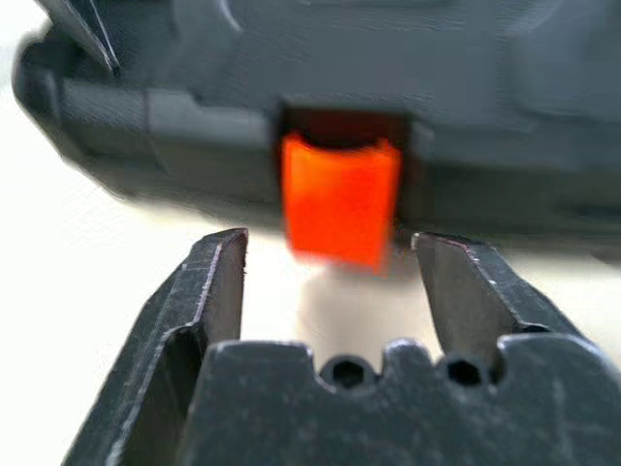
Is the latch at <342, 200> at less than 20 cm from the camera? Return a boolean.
true
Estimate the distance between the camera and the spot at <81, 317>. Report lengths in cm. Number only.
14
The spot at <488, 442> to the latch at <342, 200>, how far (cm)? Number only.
7
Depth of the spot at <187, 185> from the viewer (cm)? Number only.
14
